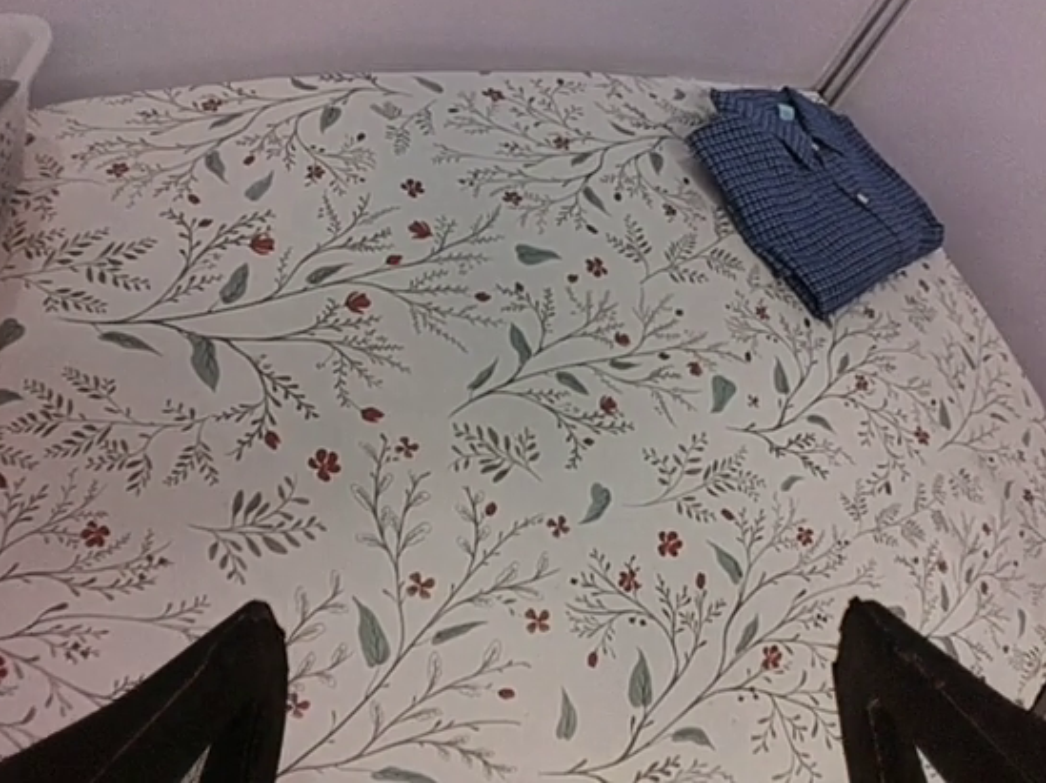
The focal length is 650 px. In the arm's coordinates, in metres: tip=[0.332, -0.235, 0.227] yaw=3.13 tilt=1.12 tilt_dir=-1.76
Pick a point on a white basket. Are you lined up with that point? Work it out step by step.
White basket: pixel (21, 35)
Going straight down, the gripper lands at: (394, 696)
Gap right in the picture ≈ -0.301 m
Gap up in the picture ≈ 0.282 m
Picture right, in the arm's axes = (cos(yaw), sin(yaw)) = (cos(3.13), sin(3.13)) = (-1.000, 0.012)
Picture up, in the arm's axes = (-sin(yaw), cos(yaw)) = (-0.012, -1.000)
Move = gap right * picture right + gap up * picture up = -0.301 * (-1.000, 0.012) + 0.282 * (-0.012, -1.000) = (0.298, -0.286) m
Target = tip + move = (0.332, -0.235) + (0.298, -0.286) = (0.630, -0.521) m
Distance to move = sqrt(0.298^2 + (-0.286)^2) = 0.413 m
Lined up (within 0.02 m)? 0.413 >= 0.02, so no
